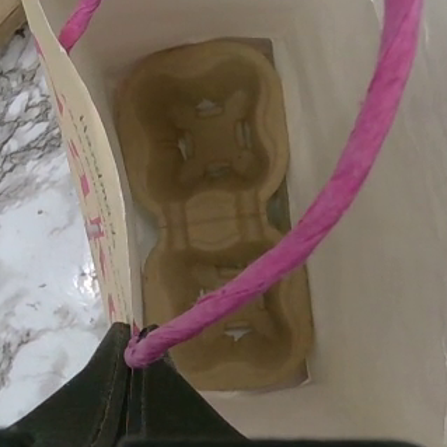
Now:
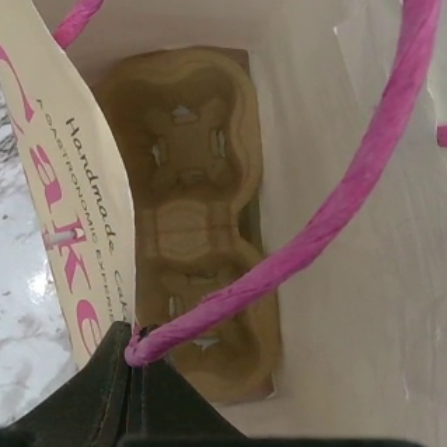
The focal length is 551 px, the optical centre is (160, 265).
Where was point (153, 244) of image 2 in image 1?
[180, 233]
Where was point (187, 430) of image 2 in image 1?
on the gripper
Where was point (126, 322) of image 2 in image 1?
on the gripper
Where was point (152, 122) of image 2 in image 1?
[177, 114]
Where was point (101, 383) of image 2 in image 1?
on the gripper
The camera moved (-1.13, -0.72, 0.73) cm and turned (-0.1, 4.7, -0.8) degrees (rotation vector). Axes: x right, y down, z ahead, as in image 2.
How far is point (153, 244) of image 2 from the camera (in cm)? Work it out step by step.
In image 1: (180, 233)
Lens distortion: small
Corrected for the turn = (180, 233) rotated by (0.1, -4.7, 0.8) degrees = (135, 232)
Disparity in x = 135 - 153 = -18 px
Pixels from centre = 135 - 160 = -25 px
Depth = (focal length * move right - pixels from centre * move ahead) / disparity = (551 * (-1.13) - (-25) * 0.73) / (-18) = (-622.63 - (-18.25)) / (-18) = -604.38 / (-18) = 33.6 cm
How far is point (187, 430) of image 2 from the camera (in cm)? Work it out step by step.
In image 1: it moves with the camera, so can't triangulate
Depth: about 7.8 cm
